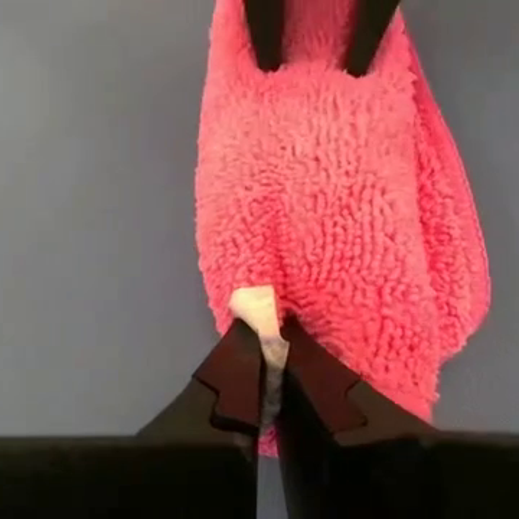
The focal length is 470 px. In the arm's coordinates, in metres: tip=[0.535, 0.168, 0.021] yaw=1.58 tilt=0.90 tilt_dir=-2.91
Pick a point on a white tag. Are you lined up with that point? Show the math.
White tag: at (253, 312)
Going straight down, the gripper lands at: (270, 362)
Error right in the image ≈ 0.001 m
Error up in the image ≈ 0.003 m
Image right, in the arm's axes = (cos(yaw), sin(yaw)) = (cos(1.58), sin(1.58)) = (-0.009, 1.000)
Image up, in the arm's axes = (-sin(yaw), cos(yaw)) = (-1.000, -0.009)
Move = error right · image right + error up · image up = 0.001 · (-0.009, 1.000) + 0.003 · (-1.000, -0.009) = (-0.003, 0.001) m
Target = tip + move = (0.535, 0.168) + (-0.003, 0.001) = (0.532, 0.169) m
Length of the move = √((-0.003)² + 0.001²) = 0.003 m
Lined up (within 0.02 m)? 0.003 < 0.02, so yes
